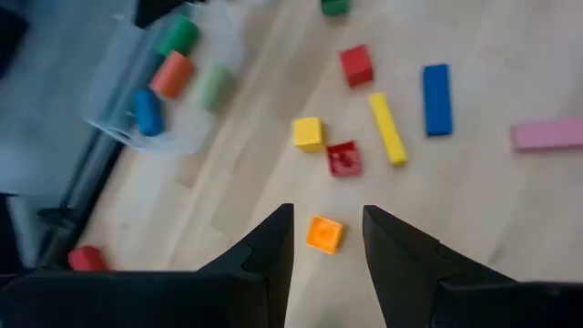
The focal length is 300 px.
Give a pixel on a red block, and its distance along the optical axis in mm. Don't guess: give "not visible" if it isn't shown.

(343,158), 308 millimetres

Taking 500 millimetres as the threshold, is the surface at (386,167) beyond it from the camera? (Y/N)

N

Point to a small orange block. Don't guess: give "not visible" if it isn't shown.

(324,233)

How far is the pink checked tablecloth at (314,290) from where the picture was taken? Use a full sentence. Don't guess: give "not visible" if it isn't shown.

not visible

